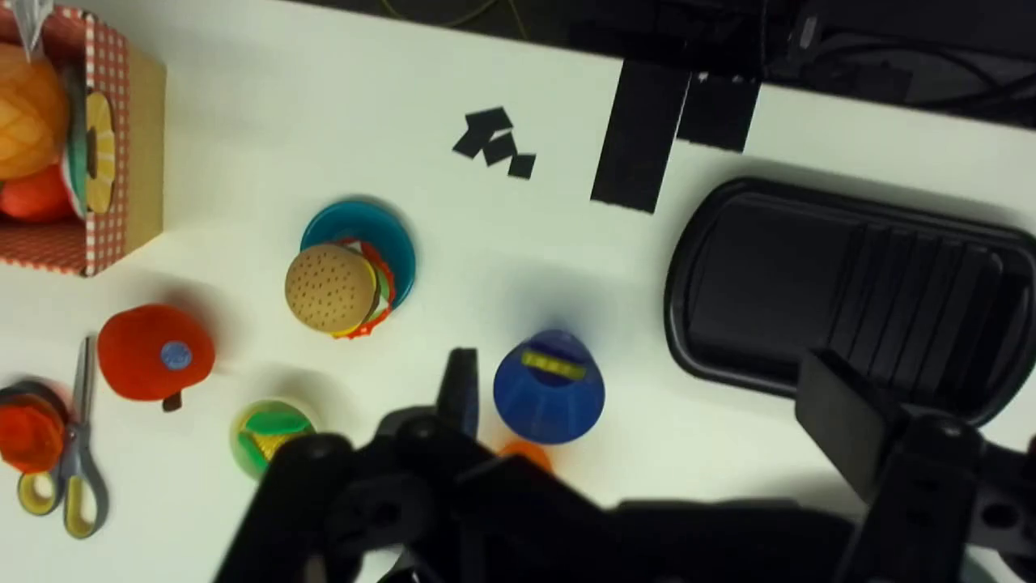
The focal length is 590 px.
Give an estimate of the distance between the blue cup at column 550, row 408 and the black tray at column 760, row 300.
7.1 in.
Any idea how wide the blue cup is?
3.1 in.
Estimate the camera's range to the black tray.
17.9 in.
